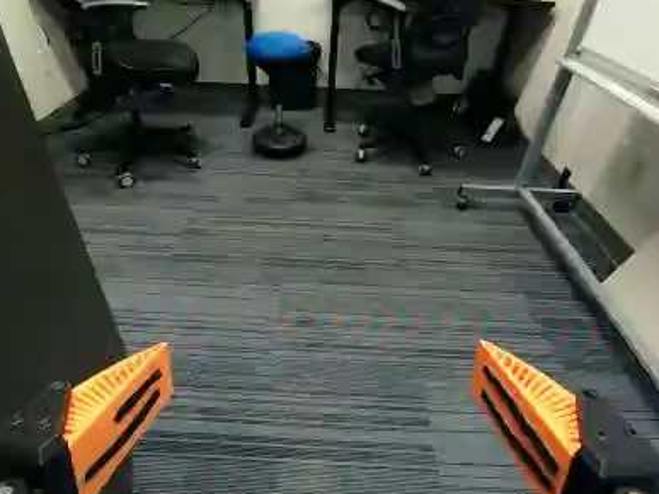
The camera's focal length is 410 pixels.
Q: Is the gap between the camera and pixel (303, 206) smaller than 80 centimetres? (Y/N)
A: N
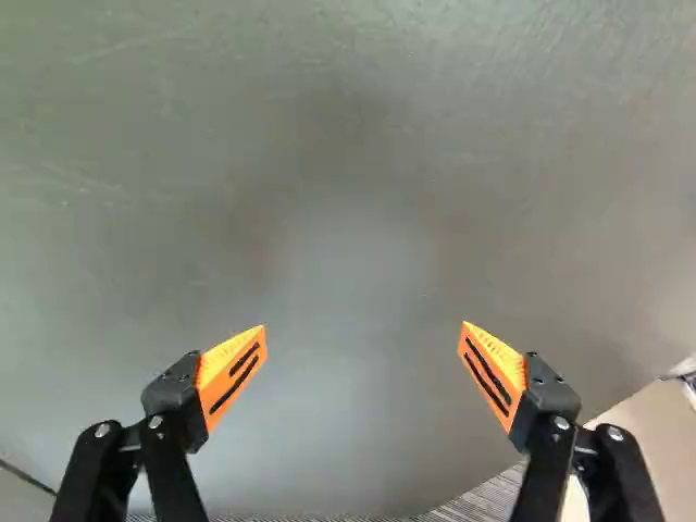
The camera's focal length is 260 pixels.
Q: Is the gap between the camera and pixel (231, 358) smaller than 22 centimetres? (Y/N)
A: Y
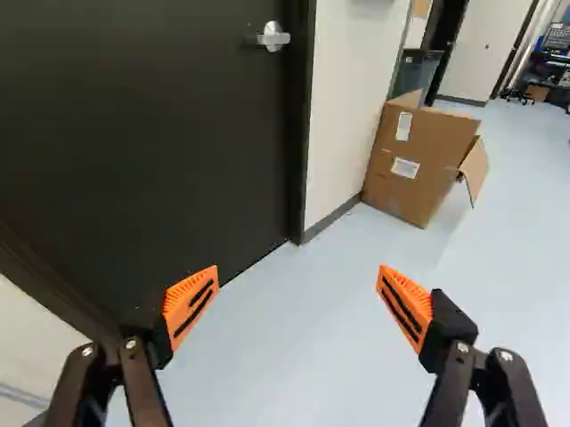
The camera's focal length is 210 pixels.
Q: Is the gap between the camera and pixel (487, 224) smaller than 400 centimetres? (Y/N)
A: Y
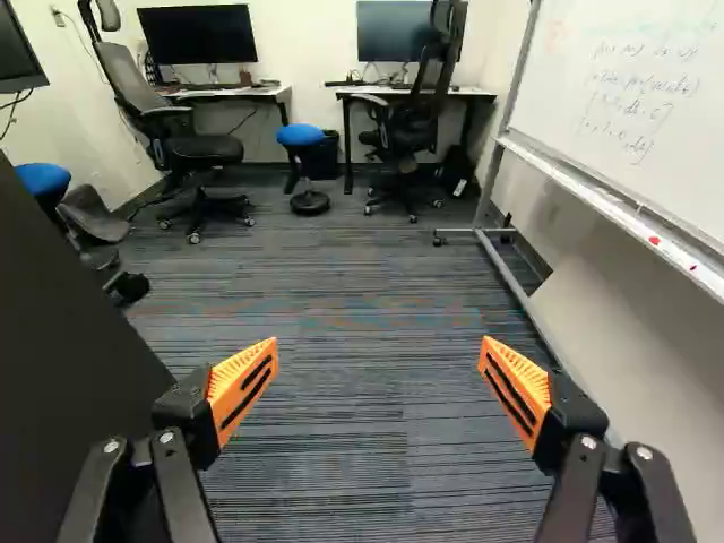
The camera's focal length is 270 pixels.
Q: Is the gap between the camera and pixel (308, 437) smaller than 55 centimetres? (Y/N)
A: N
